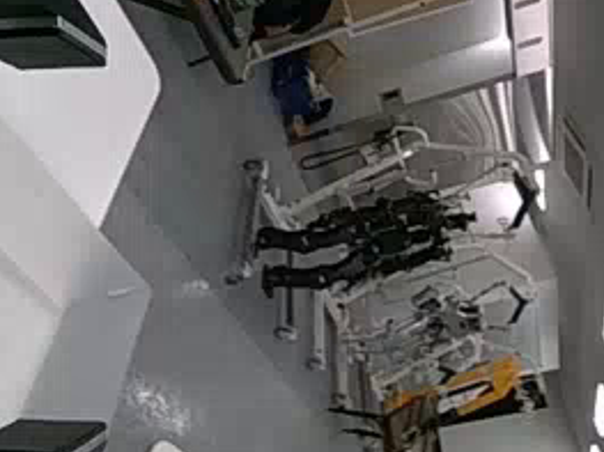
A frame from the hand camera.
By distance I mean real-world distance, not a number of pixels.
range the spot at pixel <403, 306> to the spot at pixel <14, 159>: 4.55 m
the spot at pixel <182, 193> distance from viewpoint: 2.58 m
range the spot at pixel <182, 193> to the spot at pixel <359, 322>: 2.66 m
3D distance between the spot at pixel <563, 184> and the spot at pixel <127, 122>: 5.24 m
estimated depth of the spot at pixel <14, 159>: 0.37 m
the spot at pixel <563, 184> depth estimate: 4.99 m
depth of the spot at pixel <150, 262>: 2.16 m
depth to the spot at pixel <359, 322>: 4.72 m
